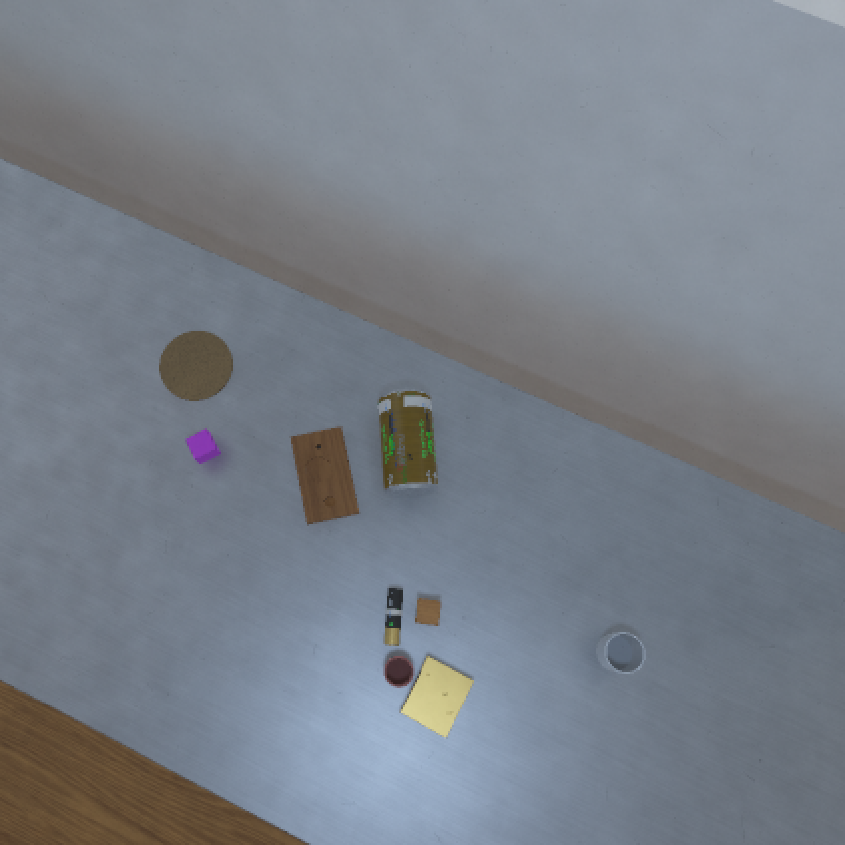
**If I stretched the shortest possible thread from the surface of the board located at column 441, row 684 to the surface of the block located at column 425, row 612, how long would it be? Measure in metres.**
0.035 m

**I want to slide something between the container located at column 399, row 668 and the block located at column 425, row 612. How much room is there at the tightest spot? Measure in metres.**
0.041 m

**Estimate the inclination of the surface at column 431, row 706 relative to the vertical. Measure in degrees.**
89°

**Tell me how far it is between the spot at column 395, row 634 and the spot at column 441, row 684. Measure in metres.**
0.076 m

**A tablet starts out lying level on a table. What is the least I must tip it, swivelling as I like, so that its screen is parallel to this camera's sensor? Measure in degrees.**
16°

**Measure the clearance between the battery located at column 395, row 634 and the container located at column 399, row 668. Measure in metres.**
0.011 m

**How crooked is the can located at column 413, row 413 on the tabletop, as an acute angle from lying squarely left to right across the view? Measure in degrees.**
85°

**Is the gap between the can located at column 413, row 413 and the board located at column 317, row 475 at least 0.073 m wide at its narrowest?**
no

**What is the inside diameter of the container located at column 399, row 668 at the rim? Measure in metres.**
0.029 m

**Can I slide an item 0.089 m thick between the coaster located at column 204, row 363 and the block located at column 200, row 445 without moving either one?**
no

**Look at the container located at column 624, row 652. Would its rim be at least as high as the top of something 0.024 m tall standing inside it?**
yes

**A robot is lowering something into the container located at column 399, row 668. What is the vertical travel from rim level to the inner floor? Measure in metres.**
0.028 m

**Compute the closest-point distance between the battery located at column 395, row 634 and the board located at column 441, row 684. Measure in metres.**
0.035 m

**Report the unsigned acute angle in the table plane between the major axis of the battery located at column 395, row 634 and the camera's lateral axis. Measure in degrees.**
86°

